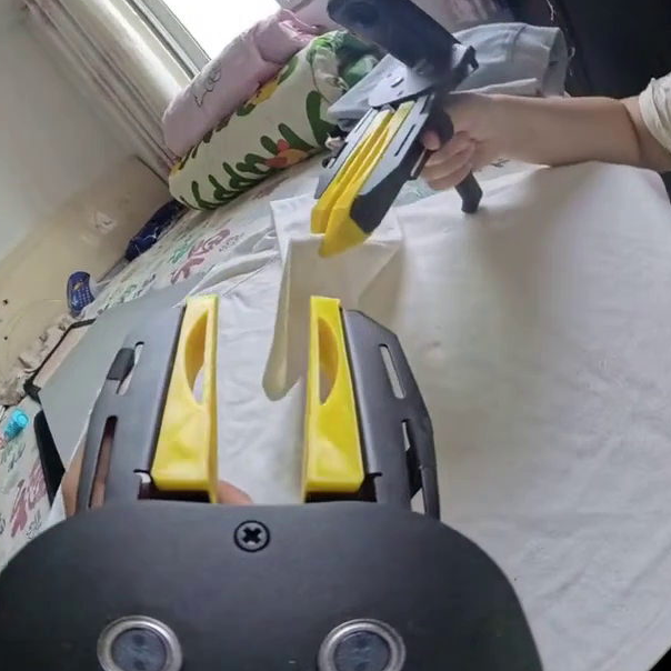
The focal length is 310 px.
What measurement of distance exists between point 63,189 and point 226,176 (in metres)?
2.393

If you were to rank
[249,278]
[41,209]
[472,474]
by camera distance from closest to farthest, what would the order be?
[472,474], [249,278], [41,209]

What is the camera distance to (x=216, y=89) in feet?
4.445

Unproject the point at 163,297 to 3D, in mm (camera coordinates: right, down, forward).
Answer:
(-653, -138, 1064)

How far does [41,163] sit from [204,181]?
241.4 centimetres

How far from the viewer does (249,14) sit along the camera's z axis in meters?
1.695

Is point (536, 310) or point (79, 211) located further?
point (79, 211)

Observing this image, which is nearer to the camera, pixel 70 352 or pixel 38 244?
pixel 70 352

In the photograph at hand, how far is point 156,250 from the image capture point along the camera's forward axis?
214.0 centimetres

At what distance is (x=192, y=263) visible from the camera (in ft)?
3.746

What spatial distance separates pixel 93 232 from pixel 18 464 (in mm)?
2748

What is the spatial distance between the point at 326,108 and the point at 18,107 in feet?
12.142

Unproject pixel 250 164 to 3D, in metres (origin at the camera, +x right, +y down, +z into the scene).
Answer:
(-0.443, -0.946, 1.516)

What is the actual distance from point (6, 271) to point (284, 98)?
3060mm

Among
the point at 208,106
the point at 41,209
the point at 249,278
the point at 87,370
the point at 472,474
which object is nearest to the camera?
the point at 472,474

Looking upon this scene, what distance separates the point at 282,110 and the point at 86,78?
293.5cm

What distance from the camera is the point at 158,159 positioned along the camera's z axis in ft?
8.835

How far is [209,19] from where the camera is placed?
1.744 meters

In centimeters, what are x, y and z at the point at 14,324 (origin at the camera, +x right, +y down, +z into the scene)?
(-296.2, 1.6, 189.6)

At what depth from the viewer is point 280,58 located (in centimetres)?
117.9

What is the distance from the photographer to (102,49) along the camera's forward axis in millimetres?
1562

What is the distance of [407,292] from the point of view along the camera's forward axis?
0.425 m
